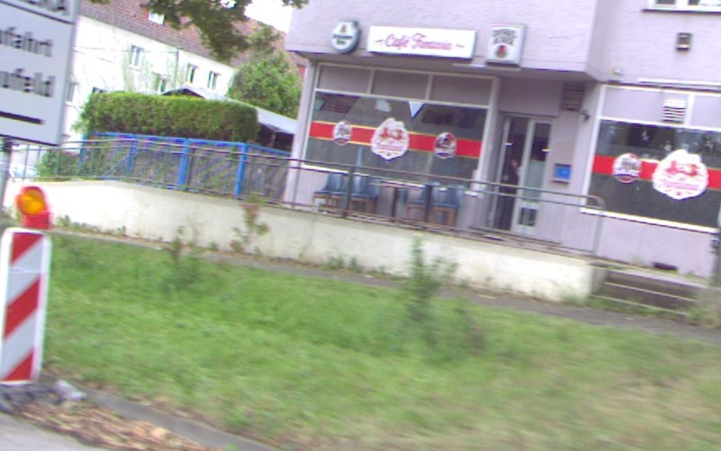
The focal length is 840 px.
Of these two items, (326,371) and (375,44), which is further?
(375,44)

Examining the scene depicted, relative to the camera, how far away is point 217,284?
30.3ft

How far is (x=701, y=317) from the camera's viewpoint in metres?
10.2

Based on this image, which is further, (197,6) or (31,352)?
(197,6)

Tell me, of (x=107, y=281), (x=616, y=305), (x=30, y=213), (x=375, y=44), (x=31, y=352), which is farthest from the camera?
(x=30, y=213)

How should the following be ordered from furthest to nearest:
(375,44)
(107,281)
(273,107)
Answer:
(273,107), (375,44), (107,281)

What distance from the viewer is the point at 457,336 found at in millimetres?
7055

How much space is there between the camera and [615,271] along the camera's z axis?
11.7 meters

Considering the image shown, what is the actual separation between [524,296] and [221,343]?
19.1 feet

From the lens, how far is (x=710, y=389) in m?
5.64

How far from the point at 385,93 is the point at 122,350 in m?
12.2

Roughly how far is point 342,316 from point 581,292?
4907mm

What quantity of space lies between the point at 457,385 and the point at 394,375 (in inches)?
19.2

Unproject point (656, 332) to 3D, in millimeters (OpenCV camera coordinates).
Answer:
(3274, 1139, 8879)

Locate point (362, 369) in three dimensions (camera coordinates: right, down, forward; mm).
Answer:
(36, 1051, 6409)

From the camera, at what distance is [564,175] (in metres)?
15.7

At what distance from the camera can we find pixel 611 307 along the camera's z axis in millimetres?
11052

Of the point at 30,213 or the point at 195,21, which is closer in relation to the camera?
the point at 195,21

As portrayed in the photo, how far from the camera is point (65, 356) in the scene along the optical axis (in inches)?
271

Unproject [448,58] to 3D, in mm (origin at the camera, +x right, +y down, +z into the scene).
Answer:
(1728, -3110, 16253)

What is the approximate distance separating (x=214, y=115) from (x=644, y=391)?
16.7 meters

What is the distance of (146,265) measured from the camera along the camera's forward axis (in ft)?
35.4

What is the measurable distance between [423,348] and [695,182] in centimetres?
904
